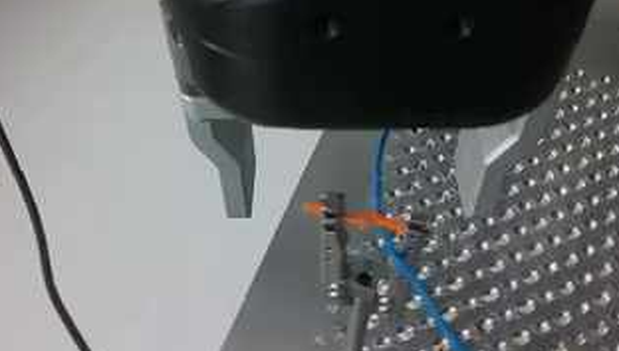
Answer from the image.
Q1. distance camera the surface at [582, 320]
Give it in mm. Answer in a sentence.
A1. In camera coordinates, the surface at [582, 320] has a depth of 338 mm.

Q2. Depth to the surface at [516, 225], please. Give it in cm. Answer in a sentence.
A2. The surface at [516, 225] lies at roughly 37.7 cm from the camera.

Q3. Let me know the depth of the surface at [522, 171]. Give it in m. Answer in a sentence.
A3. The surface at [522, 171] is at a depth of 0.402 m.

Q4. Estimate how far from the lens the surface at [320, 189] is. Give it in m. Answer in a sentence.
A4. Relative to the camera, the surface at [320, 189] sits at a depth of 0.394 m.

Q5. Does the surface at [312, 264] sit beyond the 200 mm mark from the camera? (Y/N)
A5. Y.

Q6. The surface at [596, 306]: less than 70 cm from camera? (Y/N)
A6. Y.

